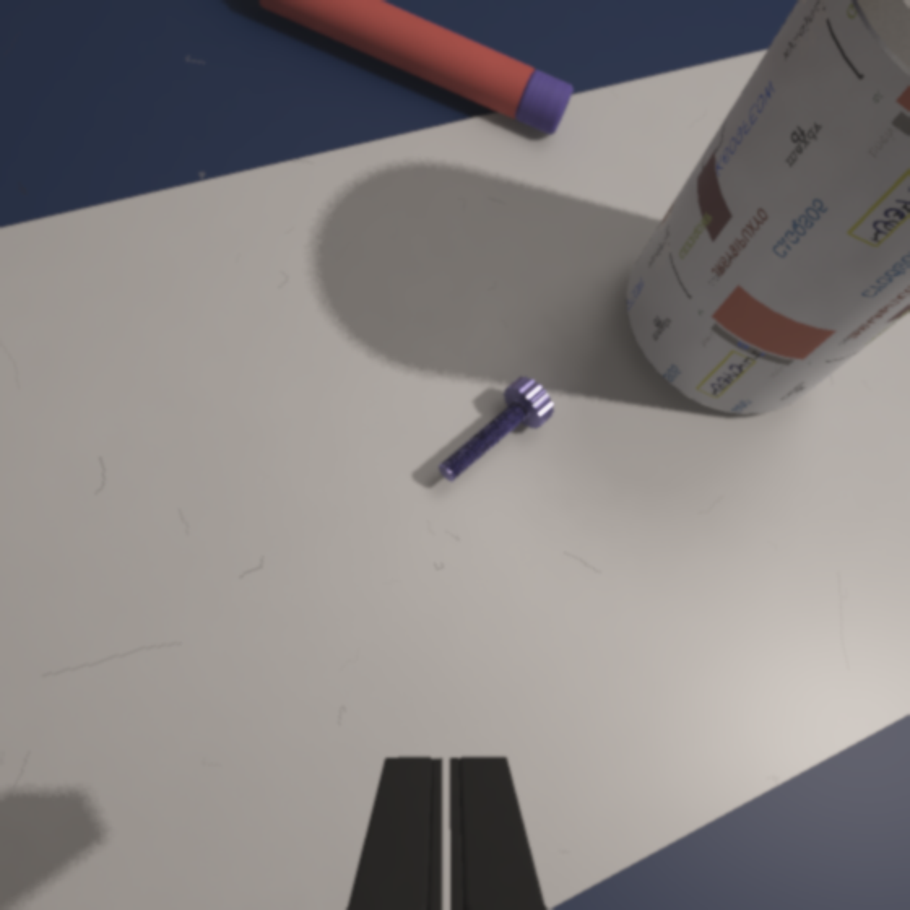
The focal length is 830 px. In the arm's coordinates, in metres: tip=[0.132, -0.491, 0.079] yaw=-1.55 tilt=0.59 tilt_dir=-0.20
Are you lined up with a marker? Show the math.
Marker: pixel (436, 56)
Going straight down, the gripper lands at: (392, 787)
Offset right in the image ≈ 0.008 m
Offset up in the image ≈ 0.216 m
Image right, in the arm's axes = (cos(yaw), sin(yaw)) = (cos(-1.55), sin(-1.55)) = (0.021, -1.000)
Image up, in the arm's axes = (-sin(yaw), cos(yaw)) = (1.000, 0.021)
Move = offset right * image right + offset up * image up = 0.008 * (0.021, -1.000) + 0.216 * (1.000, 0.021) = (0.216, -0.003) m
Target = tip + move = (0.132, -0.491) + (0.216, -0.003) = (0.348, -0.494) m
Length of the move = sqrt(0.216^2 + (-0.003)^2) = 0.216 m
Lined up (within 0.02 m)? 0.216 >= 0.02, so no
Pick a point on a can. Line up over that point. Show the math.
Can: pixel (788, 218)
Going straight down, the gripper lands at: (392, 787)
Offset right in the image ≈ 0.075 m
Offset up in the image ≈ 0.112 m
Image right, in the arm's axes = (cos(yaw), sin(yaw)) = (cos(-1.55), sin(-1.55)) = (0.021, -1.000)
Image up, in the arm's axes = (-sin(yaw), cos(yaw)) = (1.000, 0.021)
Move = offset right * image right + offset up * image up = 0.075 * (0.021, -1.000) + 0.112 * (1.000, 0.021) = (0.114, -0.073) m
Target = tip + move = (0.132, -0.491) + (0.114, -0.073) = (0.246, -0.564) m
Length of the move = sqrt(0.114^2 + (-0.073)^2) = 0.135 m
Already lined up (within 0.02 m)? 0.135 >= 0.02, so no
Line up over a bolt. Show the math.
Bolt: pixel (517, 411)
Going straight down, the gripper lands at: (392, 787)
Offset right in the image ≈ 0.031 m
Offset up in the image ≈ 0.095 m
Image right, in the arm's axes = (cos(yaw), sin(yaw)) = (cos(-1.55), sin(-1.55)) = (0.021, -1.000)
Image up, in the arm's axes = (-sin(yaw), cos(yaw)) = (1.000, 0.021)
Move = offset right * image right + offset up * image up = 0.031 * (0.021, -1.000) + 0.095 * (1.000, 0.021) = (0.096, -0.029) m
Target = tip + move = (0.132, -0.491) + (0.096, -0.029) = (0.228, -0.520) m
Length of the move = sqrt(0.096^2 + (-0.029)^2) = 0.100 m
Already lined up (within 0.02 m)? 0.100 >= 0.02, so no
